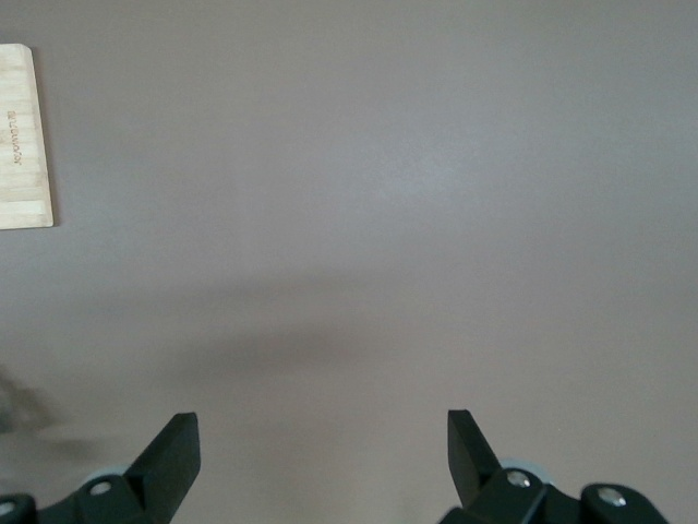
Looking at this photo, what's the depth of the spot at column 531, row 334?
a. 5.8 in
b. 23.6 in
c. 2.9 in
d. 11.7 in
b
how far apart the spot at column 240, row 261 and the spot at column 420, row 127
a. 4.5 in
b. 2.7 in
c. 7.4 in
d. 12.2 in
d
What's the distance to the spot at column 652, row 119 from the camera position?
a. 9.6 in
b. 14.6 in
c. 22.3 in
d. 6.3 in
c
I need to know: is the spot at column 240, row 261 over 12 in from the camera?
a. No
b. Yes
b
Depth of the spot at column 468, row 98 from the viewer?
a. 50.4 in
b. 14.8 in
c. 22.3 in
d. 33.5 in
c
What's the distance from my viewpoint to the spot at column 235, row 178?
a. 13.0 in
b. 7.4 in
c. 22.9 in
c
